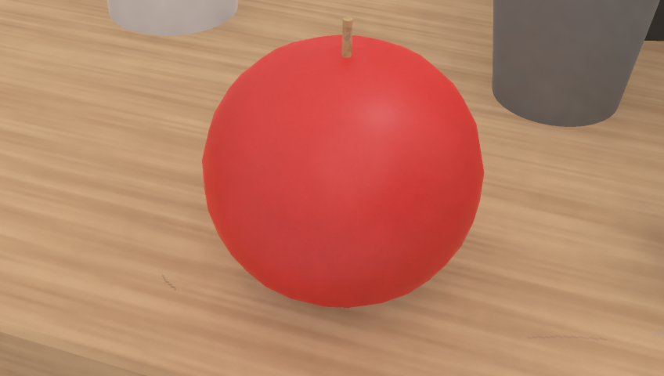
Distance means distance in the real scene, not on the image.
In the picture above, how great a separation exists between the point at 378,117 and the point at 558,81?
0.13 metres

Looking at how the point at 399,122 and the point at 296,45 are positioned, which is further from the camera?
the point at 296,45

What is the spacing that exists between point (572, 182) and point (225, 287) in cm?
12.8

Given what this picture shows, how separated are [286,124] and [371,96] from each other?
22 mm

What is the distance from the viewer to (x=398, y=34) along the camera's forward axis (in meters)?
0.40

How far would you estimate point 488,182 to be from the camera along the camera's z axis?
304mm

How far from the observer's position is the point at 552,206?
0.29 m

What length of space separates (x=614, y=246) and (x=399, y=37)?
0.15 metres

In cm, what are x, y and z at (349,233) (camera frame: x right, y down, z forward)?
(0.4, 1.1, 21.1)

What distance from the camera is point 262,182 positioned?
21.3 cm

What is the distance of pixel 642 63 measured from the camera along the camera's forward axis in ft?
1.24

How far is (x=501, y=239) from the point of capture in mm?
279

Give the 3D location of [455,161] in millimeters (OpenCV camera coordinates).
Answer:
(31, -7, 219)

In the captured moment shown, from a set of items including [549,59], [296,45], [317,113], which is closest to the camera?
[317,113]

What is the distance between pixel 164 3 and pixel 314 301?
19.7 centimetres

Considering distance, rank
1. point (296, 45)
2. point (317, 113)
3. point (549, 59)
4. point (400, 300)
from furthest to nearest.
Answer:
point (549, 59) > point (400, 300) > point (296, 45) > point (317, 113)

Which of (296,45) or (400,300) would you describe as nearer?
(296,45)

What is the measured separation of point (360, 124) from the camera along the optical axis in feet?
0.69

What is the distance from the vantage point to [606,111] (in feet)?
1.10

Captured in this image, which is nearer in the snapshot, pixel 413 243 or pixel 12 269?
pixel 413 243

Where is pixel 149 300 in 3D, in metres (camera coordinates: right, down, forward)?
(-0.053, 0.032, 0.254)

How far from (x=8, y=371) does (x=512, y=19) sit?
0.21 metres

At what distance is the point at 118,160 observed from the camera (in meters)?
0.31
